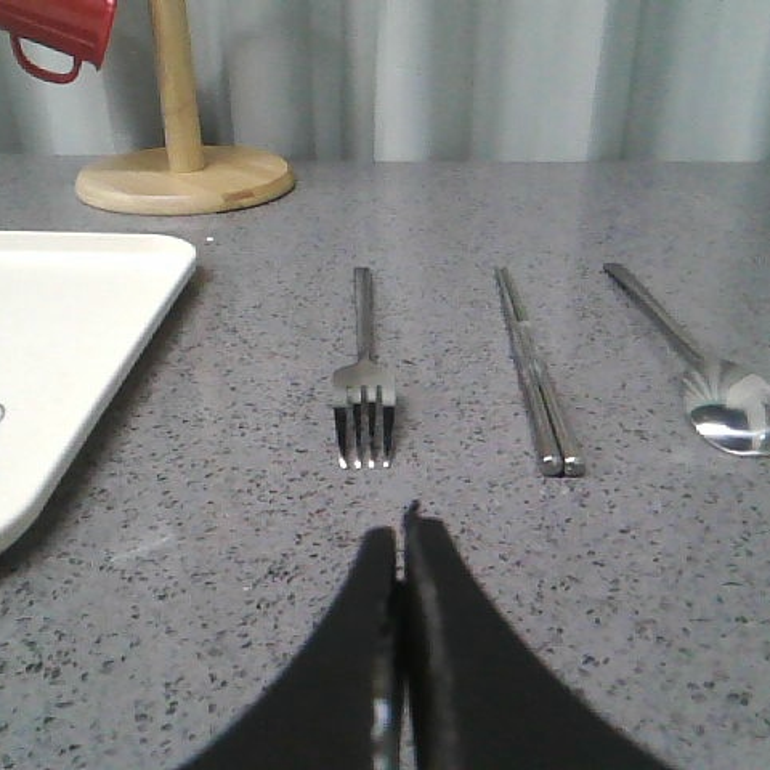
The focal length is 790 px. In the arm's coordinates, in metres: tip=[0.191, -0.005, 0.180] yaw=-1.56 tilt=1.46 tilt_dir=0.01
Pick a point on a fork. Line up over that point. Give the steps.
Fork: at (361, 385)
Going straight down, the gripper lands: below the image
Error right in the image ≈ -0.016 m
Error up in the image ≈ 0.167 m
Image right, in the arm's axes = (cos(yaw), sin(yaw)) = (cos(-1.56), sin(-1.56)) = (0.011, -1.000)
Image up, in the arm's axes = (-sin(yaw), cos(yaw)) = (1.000, 0.011)
Move = error right · image right + error up · image up = -0.016 · (0.011, -1.000) + 0.167 · (1.000, 0.011) = (0.167, 0.018) m
Goal = tip + move = (0.191, -0.005) + (0.167, 0.018) = (0.358, 0.013) m
Distance to move = √(0.167² + 0.018²) = 0.168 m
Lined up before the move (within 0.02 m)? 0.168 ≥ 0.02, so no
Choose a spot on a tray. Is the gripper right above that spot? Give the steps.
Tray: at (16, 329)
Going straight down, the gripper lands: below the image
Error right in the image ≈ -0.173 m
Error up in the image ≈ 0.237 m
Image right, in the arm's axes = (cos(yaw), sin(yaw)) = (cos(-1.56), sin(-1.56)) = (0.011, -1.000)
Image up, in the arm's axes = (-sin(yaw), cos(yaw)) = (1.000, 0.011)
Move = error right · image right + error up · image up = -0.173 · (0.011, -1.000) + 0.237 · (1.000, 0.011) = (0.235, 0.176) m
Goal = tip + move = (0.191, -0.005) + (0.235, 0.176) = (0.426, 0.171) m
Distance to move = √(0.235² + 0.176²) = 0.294 m
Lined up (within 0.02 m)? 0.294 ≥ 0.02, so no
